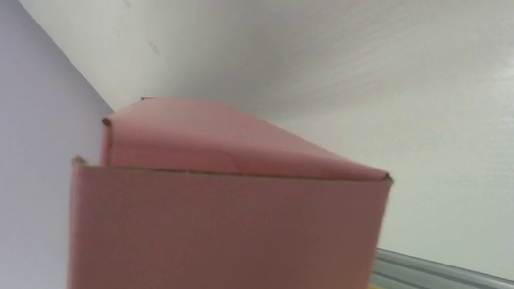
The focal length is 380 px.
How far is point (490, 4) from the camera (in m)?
0.144
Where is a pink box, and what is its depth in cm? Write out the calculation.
Location: (224, 234)
Opposite edges: (70, 239), (374, 255)
Apparent size = √((374 − 70)² + (255 − 239)²) = 304 px
Physical size ≈ 4.9 cm
Distance from the camera = focal length × physical size ÷ apparent size = 380 × 4.9 ÷ 304 = 6.1 cm
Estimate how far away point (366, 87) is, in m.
0.222
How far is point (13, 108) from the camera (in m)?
0.660
